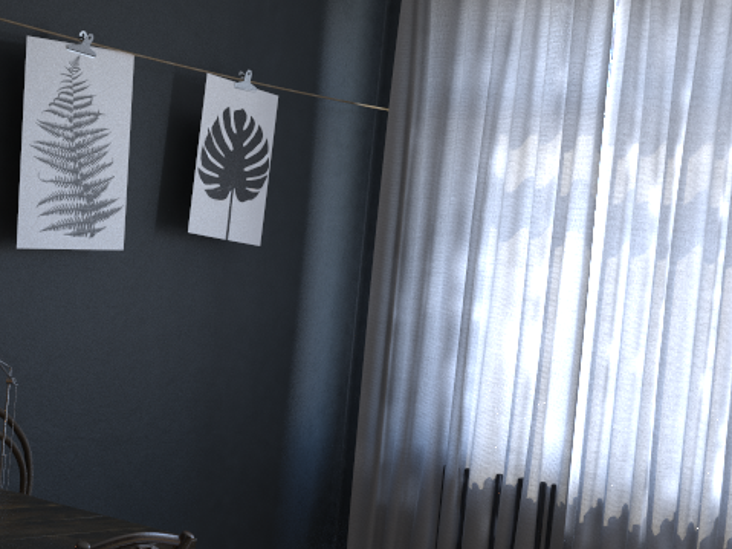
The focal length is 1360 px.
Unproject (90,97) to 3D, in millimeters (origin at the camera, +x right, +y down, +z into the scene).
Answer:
(-895, -579, 4376)

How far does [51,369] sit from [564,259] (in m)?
1.93

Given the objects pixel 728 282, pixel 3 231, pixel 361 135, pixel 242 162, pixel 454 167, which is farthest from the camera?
pixel 361 135

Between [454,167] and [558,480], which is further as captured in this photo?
[454,167]

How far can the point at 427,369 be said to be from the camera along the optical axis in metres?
5.40

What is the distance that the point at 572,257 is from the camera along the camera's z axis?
5086 millimetres

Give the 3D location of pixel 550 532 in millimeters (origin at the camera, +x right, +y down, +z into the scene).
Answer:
(672, 947, 5028)

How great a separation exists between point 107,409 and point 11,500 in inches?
47.4

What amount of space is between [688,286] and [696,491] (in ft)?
2.28

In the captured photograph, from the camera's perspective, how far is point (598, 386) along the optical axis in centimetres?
490

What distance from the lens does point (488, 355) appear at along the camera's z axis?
17.1 feet

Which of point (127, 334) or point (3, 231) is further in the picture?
point (127, 334)

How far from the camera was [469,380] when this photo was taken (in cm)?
529

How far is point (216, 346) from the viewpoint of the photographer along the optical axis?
5.09m

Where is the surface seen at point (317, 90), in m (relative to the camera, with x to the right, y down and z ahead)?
(-0.20, -0.73, 5.49)

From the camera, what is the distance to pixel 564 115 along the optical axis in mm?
5090

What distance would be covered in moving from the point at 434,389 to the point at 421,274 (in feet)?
1.50

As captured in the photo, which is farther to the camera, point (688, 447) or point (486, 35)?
point (486, 35)

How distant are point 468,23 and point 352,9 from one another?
536 mm

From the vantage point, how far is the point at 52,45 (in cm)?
423

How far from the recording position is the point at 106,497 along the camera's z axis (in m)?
4.66

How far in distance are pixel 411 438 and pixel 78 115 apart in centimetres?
193

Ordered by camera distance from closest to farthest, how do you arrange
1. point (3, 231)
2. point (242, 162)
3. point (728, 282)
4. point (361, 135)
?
1. point (3, 231)
2. point (728, 282)
3. point (242, 162)
4. point (361, 135)
